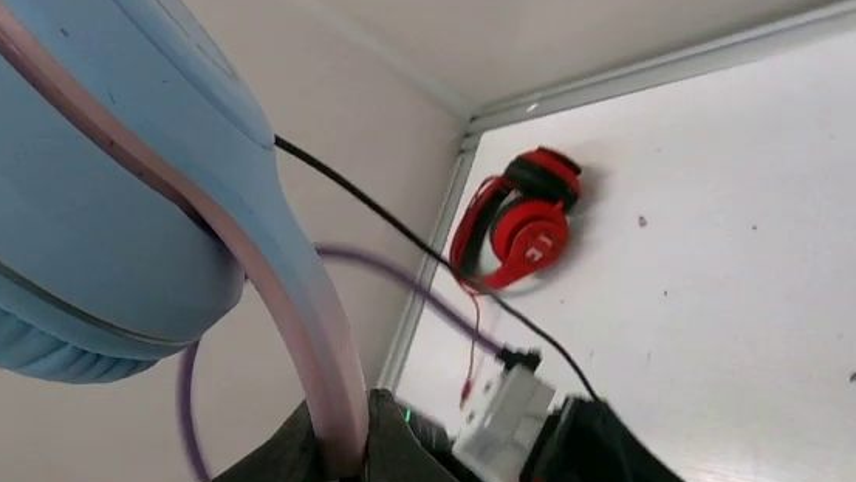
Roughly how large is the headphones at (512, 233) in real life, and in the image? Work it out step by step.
Real span ≈ 17.0 cm
Opposite edges: (486, 286), (554, 150)
Apparent span = √((554 - 486)² + (286 - 150)²) = 152 px
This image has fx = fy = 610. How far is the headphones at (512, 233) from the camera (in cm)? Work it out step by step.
Distance = focal length · real span / apparent span = 610 · 17.0 / 152 = 68.2 cm
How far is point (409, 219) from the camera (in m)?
0.971
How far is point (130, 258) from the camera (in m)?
0.083
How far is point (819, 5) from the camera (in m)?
0.572
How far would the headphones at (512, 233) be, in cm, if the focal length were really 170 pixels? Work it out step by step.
Distance = focal length · real span / apparent span = 170 · 17.0 / 152 = 19.0 cm
